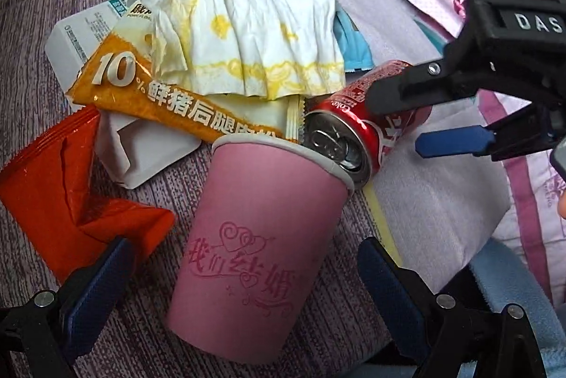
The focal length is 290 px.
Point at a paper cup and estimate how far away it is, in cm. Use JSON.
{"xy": [274, 198], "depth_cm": 10.2}
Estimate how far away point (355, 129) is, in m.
0.13
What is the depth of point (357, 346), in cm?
14.2
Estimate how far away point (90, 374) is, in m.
0.11
